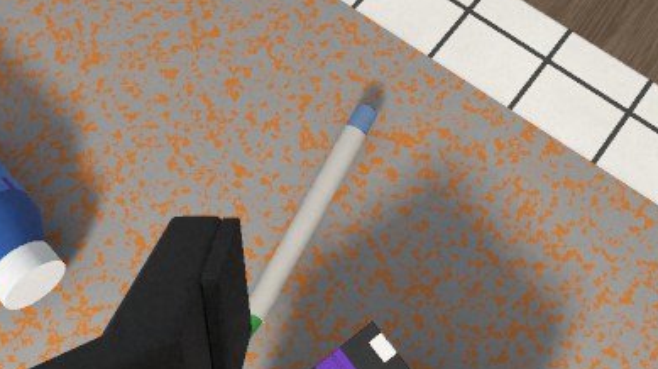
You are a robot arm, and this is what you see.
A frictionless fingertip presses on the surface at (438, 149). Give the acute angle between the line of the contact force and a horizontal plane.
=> 90°.
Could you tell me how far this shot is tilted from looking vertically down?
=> 21°.
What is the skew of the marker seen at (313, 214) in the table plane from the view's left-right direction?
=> 63°.
